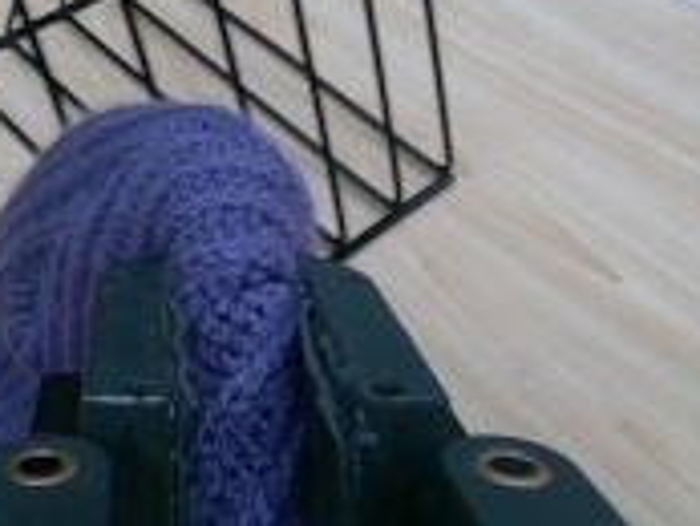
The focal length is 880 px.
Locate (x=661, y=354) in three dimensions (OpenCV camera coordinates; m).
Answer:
(0.109, 0.033, 0.349)

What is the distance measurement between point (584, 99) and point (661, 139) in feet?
0.12

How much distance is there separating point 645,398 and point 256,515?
0.898 ft

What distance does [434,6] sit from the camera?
456 millimetres

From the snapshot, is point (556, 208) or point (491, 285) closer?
point (491, 285)

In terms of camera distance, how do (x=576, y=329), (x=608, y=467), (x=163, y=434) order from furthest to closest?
(x=576, y=329) → (x=608, y=467) → (x=163, y=434)

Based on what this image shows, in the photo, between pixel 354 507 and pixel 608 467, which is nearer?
pixel 354 507

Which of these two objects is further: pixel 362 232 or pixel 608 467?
pixel 362 232

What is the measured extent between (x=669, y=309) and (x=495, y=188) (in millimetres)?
79

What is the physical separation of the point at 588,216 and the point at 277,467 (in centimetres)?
31.5

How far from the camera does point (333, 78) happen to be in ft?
1.35

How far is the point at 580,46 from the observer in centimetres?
45.2

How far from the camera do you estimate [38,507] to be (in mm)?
60

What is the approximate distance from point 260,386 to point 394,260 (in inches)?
10.37

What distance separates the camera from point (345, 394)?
82 mm

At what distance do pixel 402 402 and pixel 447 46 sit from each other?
14.91 inches

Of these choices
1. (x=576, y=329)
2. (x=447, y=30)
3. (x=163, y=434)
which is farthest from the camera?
(x=447, y=30)

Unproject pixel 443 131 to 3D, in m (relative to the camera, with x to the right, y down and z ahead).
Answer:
(0.036, -0.054, 0.381)

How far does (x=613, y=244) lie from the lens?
1.239 feet

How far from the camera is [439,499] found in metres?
0.07

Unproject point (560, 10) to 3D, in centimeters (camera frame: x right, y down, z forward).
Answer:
(10.0, -12.5, 46.7)

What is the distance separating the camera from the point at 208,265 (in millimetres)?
100

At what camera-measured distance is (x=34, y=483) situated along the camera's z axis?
63mm
